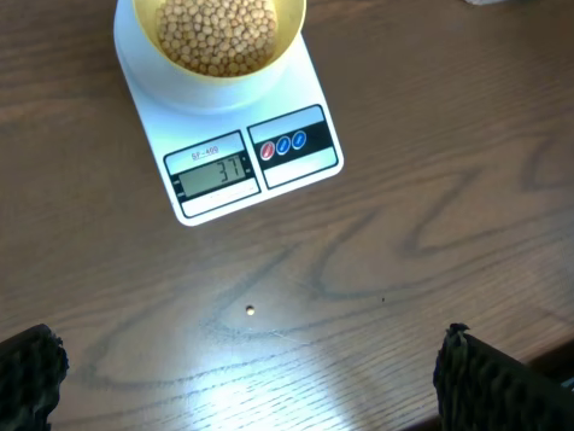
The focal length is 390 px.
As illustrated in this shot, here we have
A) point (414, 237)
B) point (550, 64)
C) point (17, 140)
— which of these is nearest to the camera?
point (17, 140)

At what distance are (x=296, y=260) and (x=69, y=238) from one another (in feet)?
0.640

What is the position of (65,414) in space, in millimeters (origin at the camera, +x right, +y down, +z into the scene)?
(-183, 165, 307)

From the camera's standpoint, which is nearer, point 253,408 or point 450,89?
point 253,408

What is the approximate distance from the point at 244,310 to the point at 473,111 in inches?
11.42

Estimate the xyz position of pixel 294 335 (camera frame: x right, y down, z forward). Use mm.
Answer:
(6, 106, 349)

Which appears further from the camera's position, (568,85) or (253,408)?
(568,85)

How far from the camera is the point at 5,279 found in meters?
0.302

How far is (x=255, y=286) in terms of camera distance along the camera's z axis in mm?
344

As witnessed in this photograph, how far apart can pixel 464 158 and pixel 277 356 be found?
10.11 inches

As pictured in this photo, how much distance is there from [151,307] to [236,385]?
0.101 m

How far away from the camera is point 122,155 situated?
325 millimetres

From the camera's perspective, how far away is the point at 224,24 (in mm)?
296

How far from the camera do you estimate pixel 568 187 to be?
0.412m

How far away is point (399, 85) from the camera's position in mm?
380

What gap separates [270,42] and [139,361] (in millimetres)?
283

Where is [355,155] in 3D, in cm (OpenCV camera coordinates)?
(6.2, -5.6, 36.8)

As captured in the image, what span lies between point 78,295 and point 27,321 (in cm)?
4.6

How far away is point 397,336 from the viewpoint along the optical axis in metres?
0.369

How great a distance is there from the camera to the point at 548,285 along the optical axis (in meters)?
0.403

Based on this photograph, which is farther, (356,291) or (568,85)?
(568,85)

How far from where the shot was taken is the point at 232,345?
0.338 meters

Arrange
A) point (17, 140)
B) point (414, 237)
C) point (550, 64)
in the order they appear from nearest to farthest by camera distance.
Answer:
point (17, 140)
point (414, 237)
point (550, 64)
